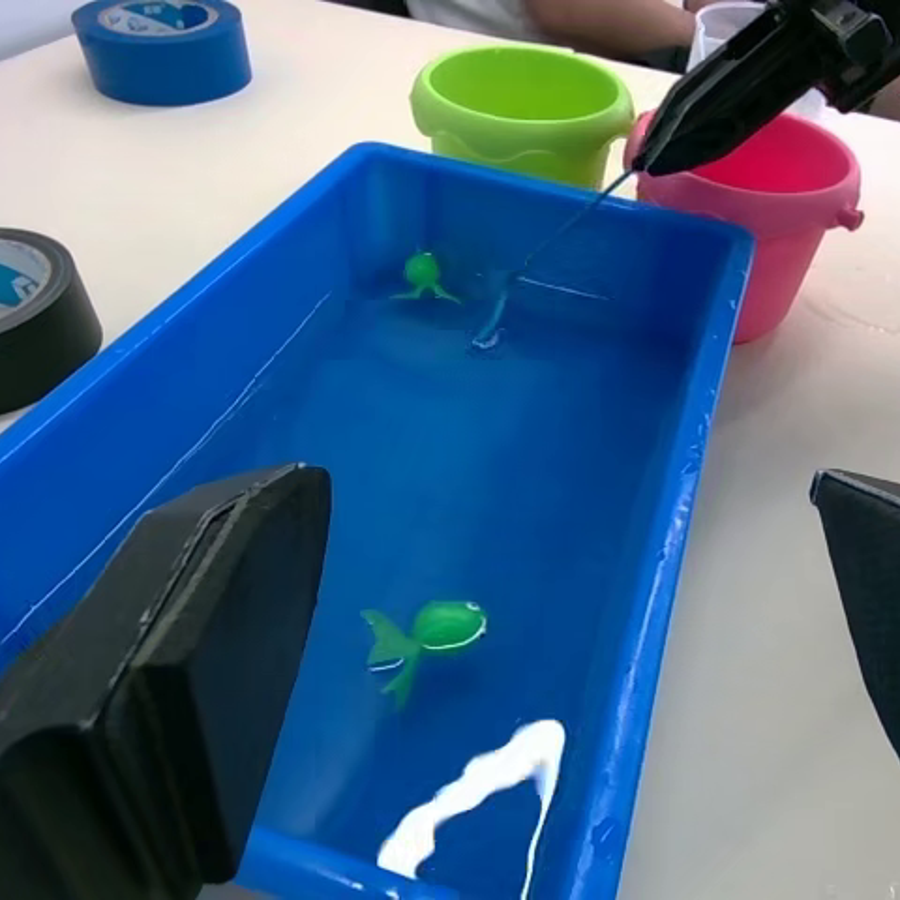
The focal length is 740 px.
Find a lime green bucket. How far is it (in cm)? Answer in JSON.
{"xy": [524, 105], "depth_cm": 42.4}
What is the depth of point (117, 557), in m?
0.07
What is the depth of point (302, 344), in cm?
31.8
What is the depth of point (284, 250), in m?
0.28
